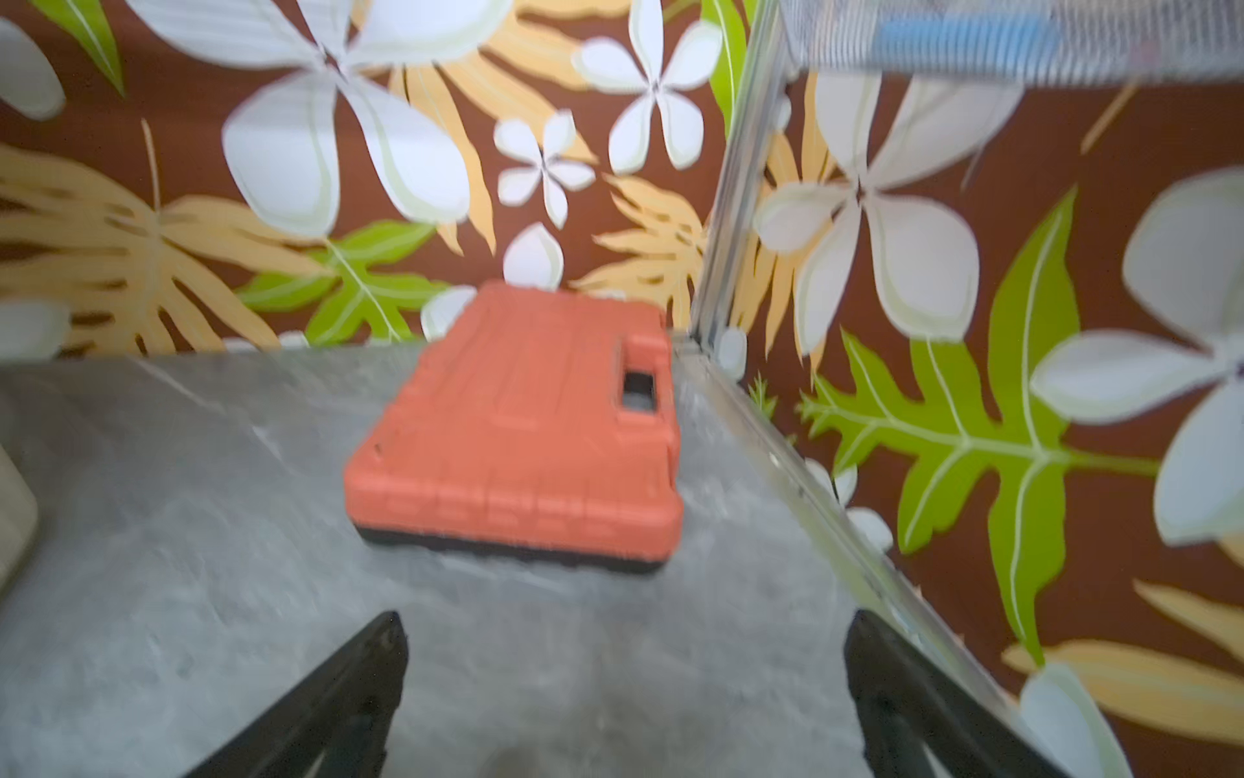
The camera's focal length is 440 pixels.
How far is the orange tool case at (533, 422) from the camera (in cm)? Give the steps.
Actual span ~ 18.3 cm
Edge pixels: (390, 406), (679, 439)
Apparent span = sqrt((679 - 390)**2 + (439 - 406)**2) = 291 px
Depth = focal length * actual span / apparent span = 440 * 18.3 / 291 = 27.7 cm
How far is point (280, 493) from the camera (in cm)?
28.1
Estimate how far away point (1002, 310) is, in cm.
26.3
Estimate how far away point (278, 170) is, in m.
0.37
